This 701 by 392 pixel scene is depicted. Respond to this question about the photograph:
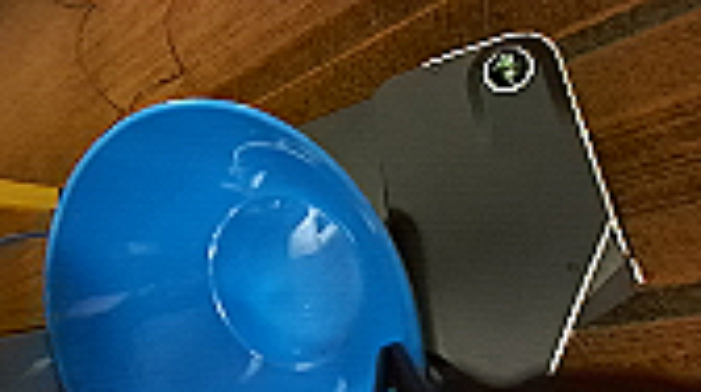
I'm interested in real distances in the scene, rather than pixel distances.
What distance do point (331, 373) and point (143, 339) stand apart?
9.3 cm

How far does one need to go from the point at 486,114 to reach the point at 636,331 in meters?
0.426

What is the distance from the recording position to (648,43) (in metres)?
0.576

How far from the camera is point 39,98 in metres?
1.462

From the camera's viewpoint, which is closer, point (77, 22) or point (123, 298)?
point (123, 298)

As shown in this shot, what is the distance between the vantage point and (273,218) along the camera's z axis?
0.191 m

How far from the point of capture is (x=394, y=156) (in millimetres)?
486

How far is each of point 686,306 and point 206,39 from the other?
118.0 centimetres

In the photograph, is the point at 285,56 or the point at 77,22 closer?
the point at 285,56

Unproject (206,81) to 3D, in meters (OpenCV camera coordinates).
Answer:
(-0.395, -0.318, 1.042)

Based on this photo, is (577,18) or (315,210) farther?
(577,18)

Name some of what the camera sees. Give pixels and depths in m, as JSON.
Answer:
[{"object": "bright blue bowl", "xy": [231, 260], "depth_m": 0.199}]

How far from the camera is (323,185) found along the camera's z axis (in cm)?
16.3

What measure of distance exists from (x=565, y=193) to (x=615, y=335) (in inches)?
13.69

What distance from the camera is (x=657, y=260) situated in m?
0.557

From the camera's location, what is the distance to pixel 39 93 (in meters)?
1.464

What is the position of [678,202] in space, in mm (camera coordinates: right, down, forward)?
(478, 9, 548)

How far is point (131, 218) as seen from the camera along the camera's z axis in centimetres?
18.0
